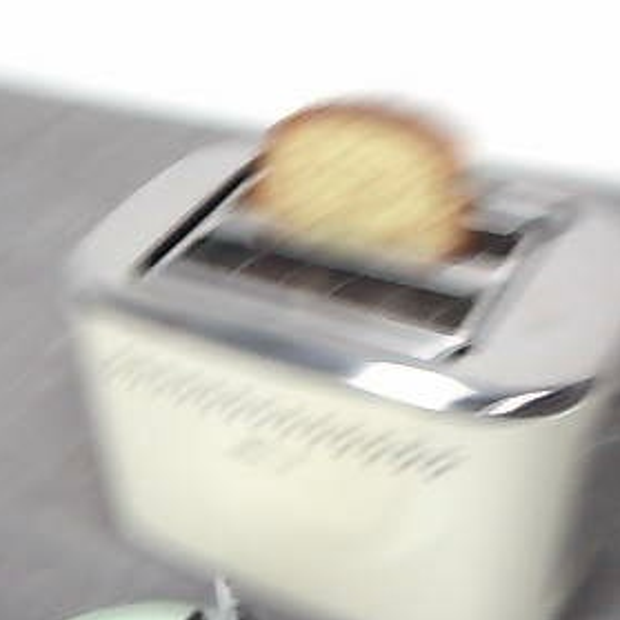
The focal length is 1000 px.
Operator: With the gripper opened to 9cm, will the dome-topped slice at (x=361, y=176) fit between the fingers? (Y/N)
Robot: Y
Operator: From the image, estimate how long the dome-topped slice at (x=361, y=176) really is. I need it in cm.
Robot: 10.4cm
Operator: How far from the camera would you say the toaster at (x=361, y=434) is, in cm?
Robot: 40.3cm
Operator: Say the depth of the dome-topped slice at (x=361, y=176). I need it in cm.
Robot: 45.2cm
